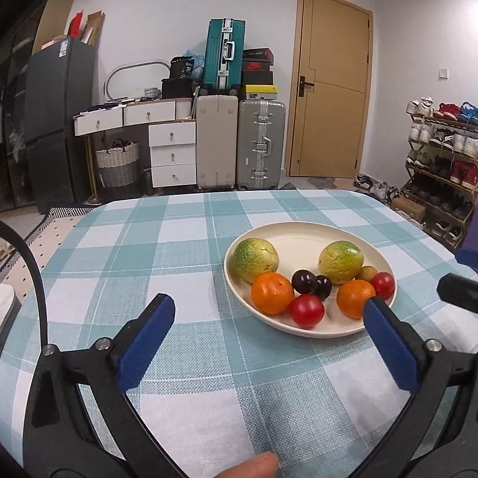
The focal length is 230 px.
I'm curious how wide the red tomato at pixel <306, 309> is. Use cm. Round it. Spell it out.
Three centimetres.
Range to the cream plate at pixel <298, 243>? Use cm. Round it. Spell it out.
Thirty-seven centimetres.
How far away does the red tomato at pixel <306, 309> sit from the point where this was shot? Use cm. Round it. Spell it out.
Twenty-two centimetres.
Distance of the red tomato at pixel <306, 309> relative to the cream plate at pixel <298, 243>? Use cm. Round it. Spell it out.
Sixteen centimetres.
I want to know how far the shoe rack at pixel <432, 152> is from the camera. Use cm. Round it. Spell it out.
One hundred sixty-six centimetres.
